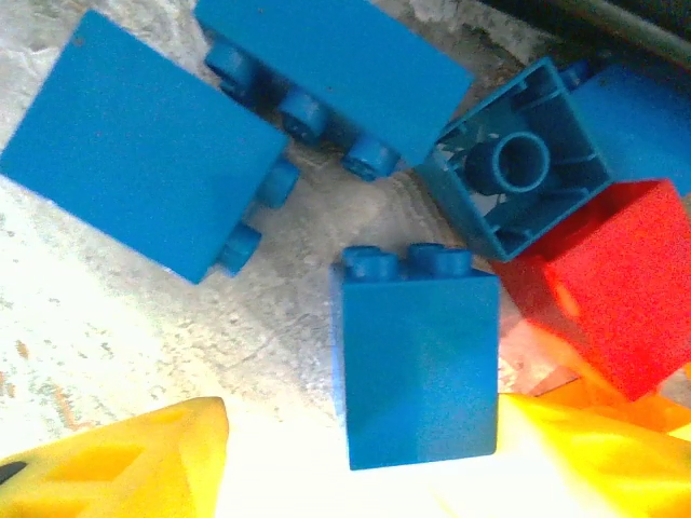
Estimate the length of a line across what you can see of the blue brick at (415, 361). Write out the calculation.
True span ≈ 4.8 cm
Edges: (415, 244), (415, 463)
Span in the image = 463 - 244 = 219 px
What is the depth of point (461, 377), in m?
0.087
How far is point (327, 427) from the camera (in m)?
0.116
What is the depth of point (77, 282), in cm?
10.3
